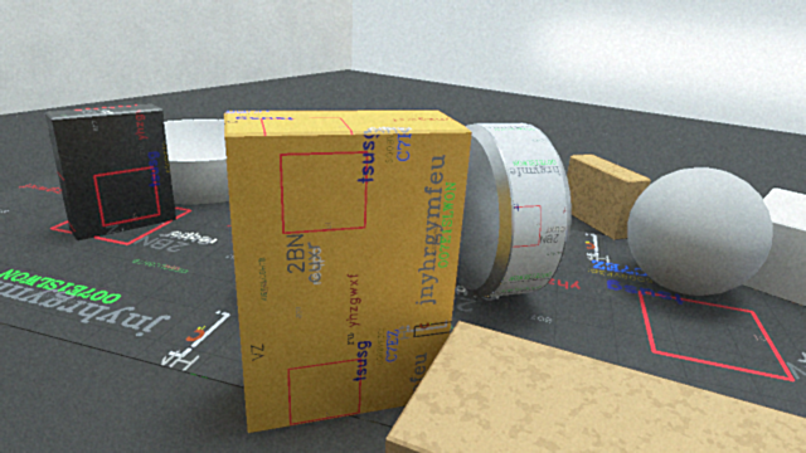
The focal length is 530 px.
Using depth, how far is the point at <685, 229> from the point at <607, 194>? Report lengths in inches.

3.8

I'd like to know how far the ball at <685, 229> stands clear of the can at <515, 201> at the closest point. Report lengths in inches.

2.2

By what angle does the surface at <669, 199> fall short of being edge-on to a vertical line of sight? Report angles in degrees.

39

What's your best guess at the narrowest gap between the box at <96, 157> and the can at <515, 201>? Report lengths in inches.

6.4

